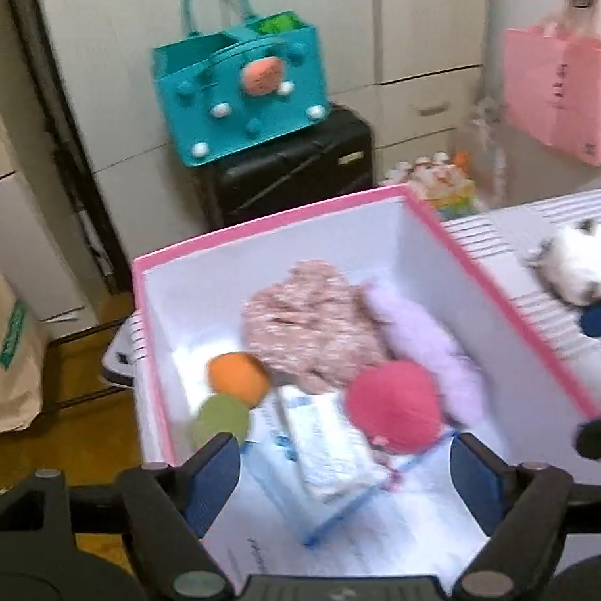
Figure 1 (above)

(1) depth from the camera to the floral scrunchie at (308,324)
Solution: The floral scrunchie at (308,324) sits 12in from the camera.
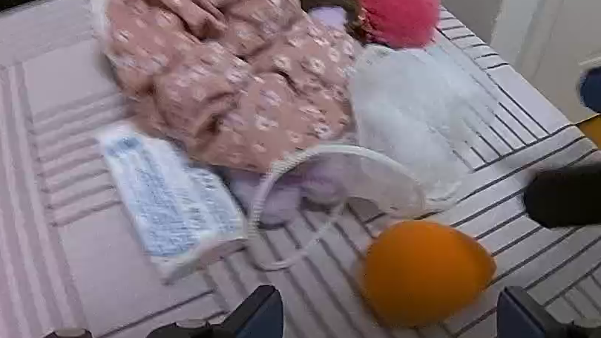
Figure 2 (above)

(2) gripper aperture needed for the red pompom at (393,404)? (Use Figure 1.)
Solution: The red pompom at (393,404) is approximately 2in in width.
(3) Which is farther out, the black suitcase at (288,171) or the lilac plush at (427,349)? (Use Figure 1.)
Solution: Between the black suitcase at (288,171) and the lilac plush at (427,349), the greater distance from the camera belongs to the black suitcase.
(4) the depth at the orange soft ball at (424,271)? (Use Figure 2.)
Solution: From where the picture was taken, the orange soft ball at (424,271) is about 8in away.
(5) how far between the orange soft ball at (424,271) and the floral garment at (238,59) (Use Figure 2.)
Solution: The vector from the orange soft ball at (424,271) to the floral garment at (238,59) has a length of 4in.
